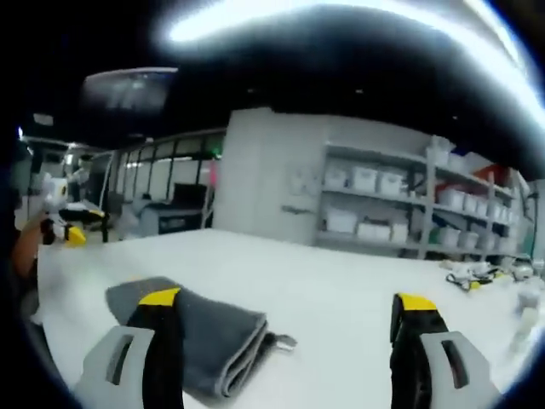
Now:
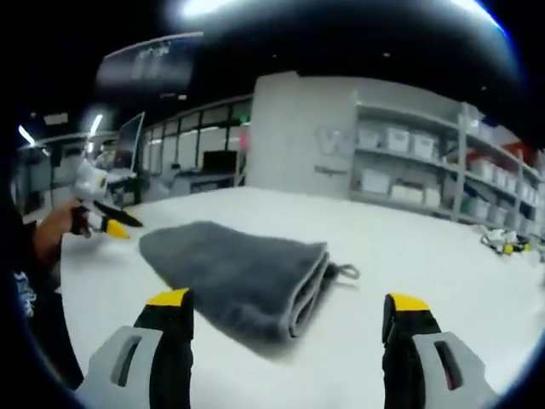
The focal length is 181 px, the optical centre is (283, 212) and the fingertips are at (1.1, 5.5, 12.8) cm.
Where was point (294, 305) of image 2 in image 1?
[227, 373]
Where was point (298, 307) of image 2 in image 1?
[231, 375]
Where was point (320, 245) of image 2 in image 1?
[260, 315]
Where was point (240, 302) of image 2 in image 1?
[184, 363]
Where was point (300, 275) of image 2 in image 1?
[237, 345]
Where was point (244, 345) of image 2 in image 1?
[192, 396]
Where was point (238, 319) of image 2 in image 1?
[184, 377]
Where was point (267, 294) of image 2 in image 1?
[207, 360]
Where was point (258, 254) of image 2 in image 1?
[205, 319]
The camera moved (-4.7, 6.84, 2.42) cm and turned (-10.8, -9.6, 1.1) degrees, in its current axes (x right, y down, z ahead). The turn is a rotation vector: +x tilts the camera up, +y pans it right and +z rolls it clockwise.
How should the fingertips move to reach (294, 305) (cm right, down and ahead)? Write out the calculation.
Match in image 1: (227, 373)
Lens distortion: too large to triangulate
Depth by eye ≈ 17.3 cm
Right of the camera ≈ 1.1 cm
Down from the camera ≈ 9.8 cm
Offset = (right, down, depth) - fingertips = (1.1, 9.8, 17.3) - (1.1, 5.5, 12.8) = (0.0, 4.3, 4.5) cm
Between the fingers? no
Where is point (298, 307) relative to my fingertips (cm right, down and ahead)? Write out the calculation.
Match in image 1: (231, 375)
Lens distortion: too large to triangulate
Depth by eye ≈ 17.1 cm
Right of the camera ≈ 1.5 cm
Down from the camera ≈ 9.9 cm
Offset = (right, down, depth) - fingertips = (1.5, 9.9, 17.1) - (1.1, 5.5, 12.8) = (0.4, 4.4, 4.3) cm
Between the fingers? no
